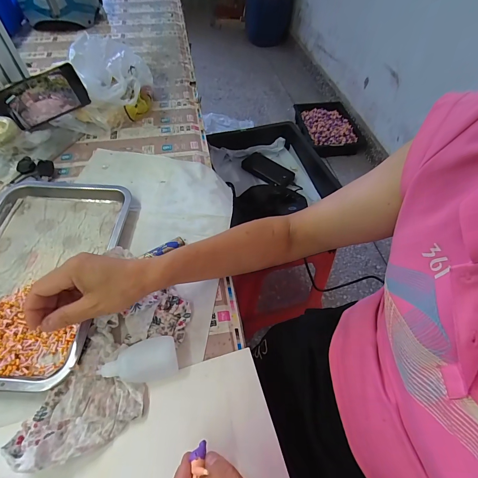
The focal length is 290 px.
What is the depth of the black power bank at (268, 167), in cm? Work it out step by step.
Endpoints: (245, 157), (291, 184)
Physical span ~ 15.8 cm
Apparent span = sqrt((291 - 245)**2 + (184 - 157)**2) = 53 px
Depth = focal length * physical span / apparent span = 290 * 15.8 / 53 = 86.5 cm
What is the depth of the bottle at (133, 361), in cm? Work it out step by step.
Endpoints: (98, 371), (177, 356)
Physical span ~ 9.2 cm
Apparent span = sqrt((177 - 98)**2 + (371 - 356)**2) = 80 px
Depth = focal length * physical span / apparent span = 290 * 9.2 / 80 = 33.4 cm
